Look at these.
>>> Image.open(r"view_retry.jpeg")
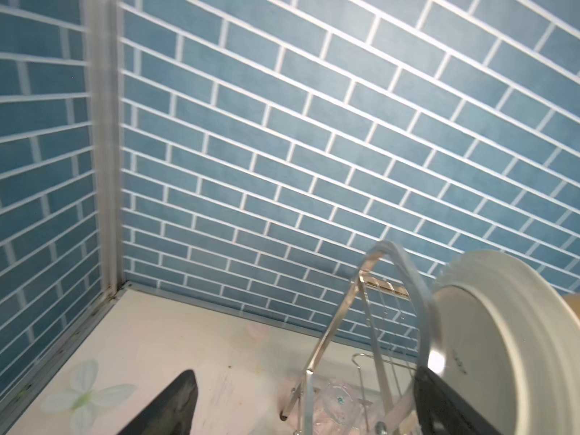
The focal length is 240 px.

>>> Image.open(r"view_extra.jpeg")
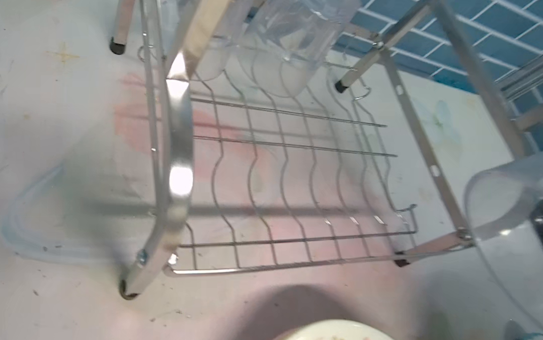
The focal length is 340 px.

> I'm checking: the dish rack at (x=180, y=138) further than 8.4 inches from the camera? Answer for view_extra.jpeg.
no
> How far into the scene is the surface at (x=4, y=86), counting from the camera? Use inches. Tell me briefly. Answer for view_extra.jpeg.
9.9 inches or so.
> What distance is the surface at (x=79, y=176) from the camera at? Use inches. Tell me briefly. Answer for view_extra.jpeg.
About 10.1 inches.
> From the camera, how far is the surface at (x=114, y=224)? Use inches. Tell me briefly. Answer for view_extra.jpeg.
Maybe 10.1 inches.
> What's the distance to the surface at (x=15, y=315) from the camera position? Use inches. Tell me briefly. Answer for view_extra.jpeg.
7.7 inches.
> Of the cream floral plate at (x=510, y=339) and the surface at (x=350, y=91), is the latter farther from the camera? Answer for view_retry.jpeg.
yes
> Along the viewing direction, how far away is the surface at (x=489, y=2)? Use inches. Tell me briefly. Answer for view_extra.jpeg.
Looks like 23.3 inches.
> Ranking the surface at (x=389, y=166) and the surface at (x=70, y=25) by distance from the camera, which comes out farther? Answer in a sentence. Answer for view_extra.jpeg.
The surface at (x=389, y=166) is farther.
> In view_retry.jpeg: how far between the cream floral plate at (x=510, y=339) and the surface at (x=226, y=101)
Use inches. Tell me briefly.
18.6 inches
